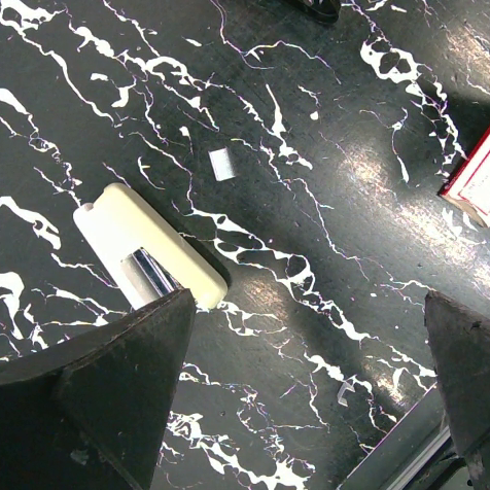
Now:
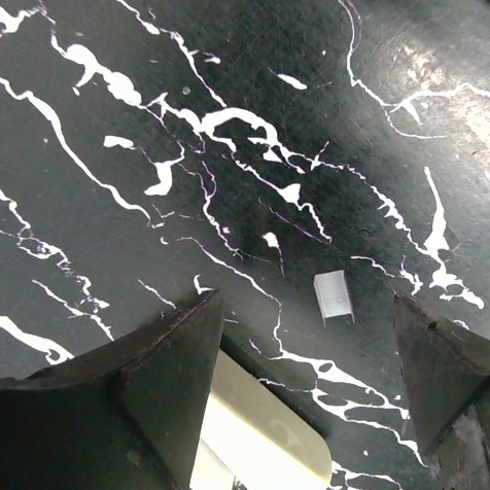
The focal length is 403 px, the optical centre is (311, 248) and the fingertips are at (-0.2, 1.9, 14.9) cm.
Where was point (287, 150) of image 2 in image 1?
[192, 78]
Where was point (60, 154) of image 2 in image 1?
[64, 85]
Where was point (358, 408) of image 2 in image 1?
[245, 252]
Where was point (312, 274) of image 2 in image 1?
[209, 151]
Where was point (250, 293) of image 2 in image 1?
[172, 167]
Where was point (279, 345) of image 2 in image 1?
[191, 204]
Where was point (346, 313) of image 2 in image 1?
[231, 177]
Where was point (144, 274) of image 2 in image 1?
[107, 158]
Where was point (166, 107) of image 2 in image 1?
[127, 57]
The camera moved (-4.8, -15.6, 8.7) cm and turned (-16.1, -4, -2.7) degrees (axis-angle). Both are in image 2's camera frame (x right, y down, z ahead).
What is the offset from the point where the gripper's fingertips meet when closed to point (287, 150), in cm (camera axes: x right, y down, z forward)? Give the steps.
In image 1: (192, 78)
Lens distortion: small
Without the rotation = (192, 78) rotated by (16.1, 4, 2.7) degrees = (216, -79)
Shift in y = -79 − 150 = -229 px
Pixels from centre = -79 − 248 = -327 px
Depth = (focal length × move down − pixels from centre × move ahead) / shift = (403 × (-15.6) − (-327) × 8.7) / (-229) = (-6286.8 − (-2844.9)) / (-229) = -3441.9 / (-229) = 15.0 cm
Right of the camera = (x − centre x) × depth / focal length = (287 − 311) × 15.0 / 403 = -0.9 cm
Down from the camera = (y − centre y) × depth / focal length = (150 − 248) × 15.0 / 403 = -3.6 cm
Offset = (right, down, depth) − fingertips = (-0.9, -3.6, 15.0) − (-0.2, 1.9, 14.9) = (-0.7, -5.5, 0.1) cm
Between the fingers? no
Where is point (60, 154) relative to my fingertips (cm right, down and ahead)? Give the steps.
In image 1: (64, 85)
Lens distortion: small
Without the rotation = (64, 85) rotated by (16.1, 4, 2.7) degrees = (74, -70)
Shift in y = -70 − 154 = -224 px
Pixels from centre = -70 − 248 = -318 px
Depth = (focal length × move down − pixels from centre × move ahead) / shift = (403 × (-15.6) − (-318) × 8.7) / (-224) = (-6286.8 − (-2766.6)) / (-224) = -3520.2 / (-224) = 15.7 cm
Right of the camera = (x − centre x) × depth / focal length = (60 − 311) × 15.7 / 403 = -9.8 cm
Down from the camera = (y − centre y) × depth / focal length = (154 − 248) × 15.7 / 403 = -3.7 cm
Offset = (right, down, depth) − fingertips = (-9.8, -3.7, 15.7) − (-0.2, 1.9, 14.9) = (-9.6, -5.6, 0.8) cm
Between the fingers? no
